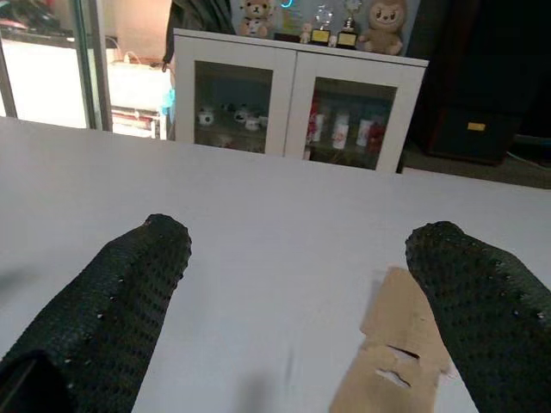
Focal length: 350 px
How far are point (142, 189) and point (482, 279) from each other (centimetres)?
41.1 centimetres
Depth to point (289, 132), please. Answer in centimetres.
102.5 centimetres
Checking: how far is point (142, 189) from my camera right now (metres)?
0.428 metres
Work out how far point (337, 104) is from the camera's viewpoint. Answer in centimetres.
100.2 centimetres
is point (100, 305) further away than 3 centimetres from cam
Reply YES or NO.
YES
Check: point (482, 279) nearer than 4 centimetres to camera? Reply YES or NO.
NO
